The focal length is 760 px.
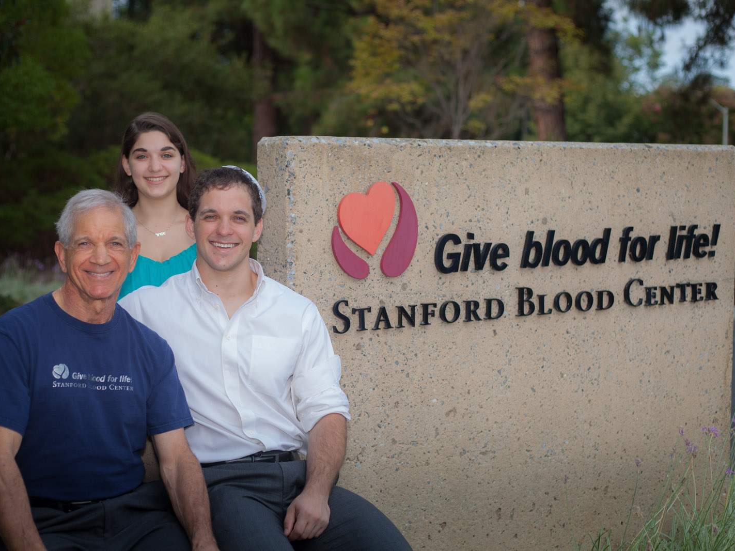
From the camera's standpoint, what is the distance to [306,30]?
788 inches

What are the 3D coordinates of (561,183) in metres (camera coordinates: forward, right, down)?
(3.82, 0.97, -0.46)

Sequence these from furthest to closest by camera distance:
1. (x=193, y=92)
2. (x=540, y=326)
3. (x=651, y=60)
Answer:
(x=651, y=60) → (x=193, y=92) → (x=540, y=326)

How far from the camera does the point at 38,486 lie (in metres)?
2.34

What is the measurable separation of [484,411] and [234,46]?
25.6 m

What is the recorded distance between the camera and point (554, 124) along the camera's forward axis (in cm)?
1561

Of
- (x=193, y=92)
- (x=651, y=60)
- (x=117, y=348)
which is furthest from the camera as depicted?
(x=651, y=60)

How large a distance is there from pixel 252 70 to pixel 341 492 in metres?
20.4

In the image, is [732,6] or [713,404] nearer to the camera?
[713,404]

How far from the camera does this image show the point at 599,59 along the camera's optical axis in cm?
1688

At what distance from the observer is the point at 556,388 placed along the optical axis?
3.83 metres

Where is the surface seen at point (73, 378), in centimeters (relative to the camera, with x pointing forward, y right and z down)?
(234, -91, 32)

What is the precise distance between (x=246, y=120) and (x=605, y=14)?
63.9ft

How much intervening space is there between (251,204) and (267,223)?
0.45 meters

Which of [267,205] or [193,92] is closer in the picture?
[267,205]

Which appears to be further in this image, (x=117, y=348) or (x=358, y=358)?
(x=358, y=358)

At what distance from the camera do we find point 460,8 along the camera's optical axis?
1512 centimetres

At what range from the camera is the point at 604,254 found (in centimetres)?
397

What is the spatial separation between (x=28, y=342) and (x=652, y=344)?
10.4 feet

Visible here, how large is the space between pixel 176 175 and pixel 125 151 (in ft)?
0.90

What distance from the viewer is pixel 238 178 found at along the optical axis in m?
2.78

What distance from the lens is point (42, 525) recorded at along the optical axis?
230cm

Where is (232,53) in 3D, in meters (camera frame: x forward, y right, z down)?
(25.84, -4.61, -7.55)
